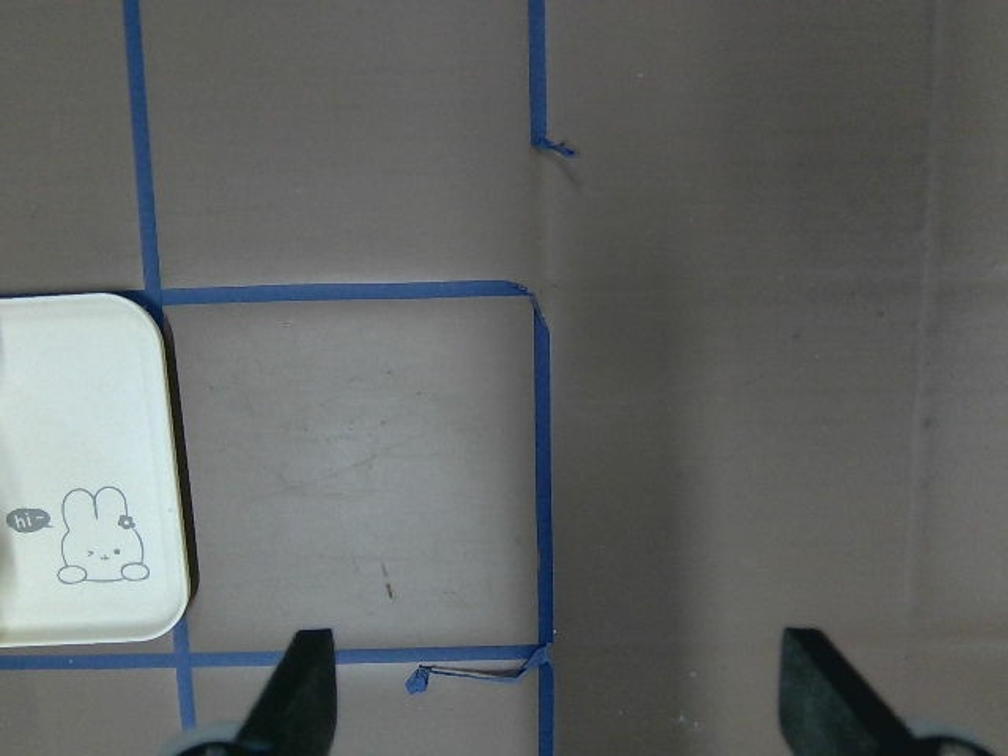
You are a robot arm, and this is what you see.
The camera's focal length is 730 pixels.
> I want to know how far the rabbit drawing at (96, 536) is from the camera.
47.0 cm
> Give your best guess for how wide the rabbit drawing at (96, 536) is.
4.7 cm
